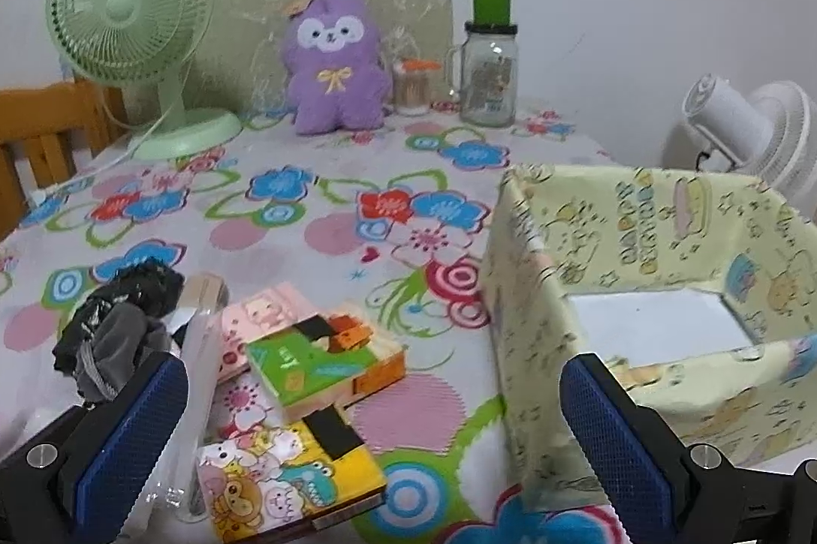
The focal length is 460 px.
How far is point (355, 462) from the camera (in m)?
0.18
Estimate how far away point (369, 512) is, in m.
0.18
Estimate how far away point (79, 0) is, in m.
0.42
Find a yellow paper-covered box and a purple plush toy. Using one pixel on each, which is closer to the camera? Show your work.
Yellow paper-covered box: at (570, 229), depth ≈ 25.6 cm
Purple plush toy: at (340, 83), depth ≈ 58.3 cm
Compare the depths: 25.6 < 58.3
Answer: yellow paper-covered box
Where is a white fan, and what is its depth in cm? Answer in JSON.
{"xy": [737, 130], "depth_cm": 57.3}
